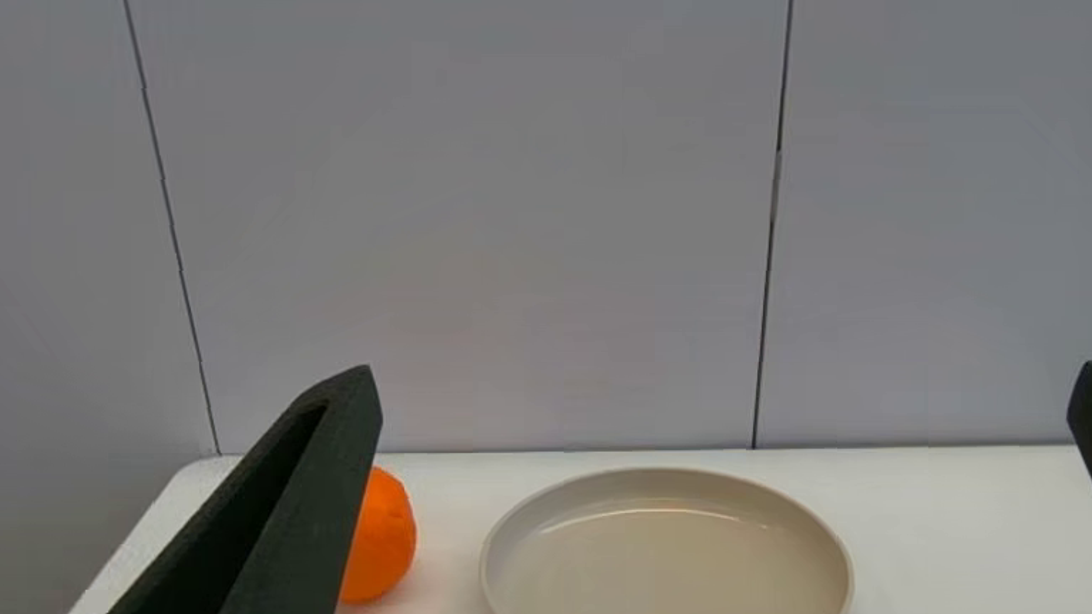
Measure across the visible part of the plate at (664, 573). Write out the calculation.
Physical size ≈ 20.4 cm
Edge pixels: (483, 589), (850, 589)
Size in pixels = 850 − 483 = 367 px
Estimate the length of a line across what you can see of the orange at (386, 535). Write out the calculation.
Physical size ≈ 6.8 cm
Edge pixels: (369, 600), (400, 483)
Size in pixels = √((400 − 369)² + (600 − 483)²) = 121 px
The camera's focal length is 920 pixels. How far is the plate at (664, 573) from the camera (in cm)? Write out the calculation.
Depth = focal length × physical size / size in pixels = 920 × 20.4 / 367 = 51.1 cm
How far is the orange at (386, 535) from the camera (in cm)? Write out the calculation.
Depth = focal length × physical size / size in pixels = 920 × 6.8 / 121 = 51.7 cm
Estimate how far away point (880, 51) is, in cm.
57.1
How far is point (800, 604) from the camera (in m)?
0.526
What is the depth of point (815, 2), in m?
0.553
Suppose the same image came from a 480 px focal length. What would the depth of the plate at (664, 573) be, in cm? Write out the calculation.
Depth = focal length × physical size / size in pixels = 480 × 20.4 / 367 = 26.7 cm
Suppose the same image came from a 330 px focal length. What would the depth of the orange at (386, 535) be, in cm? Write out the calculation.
Depth = focal length × physical size / size in pixels = 330 × 6.8 / 121 = 18.5 cm
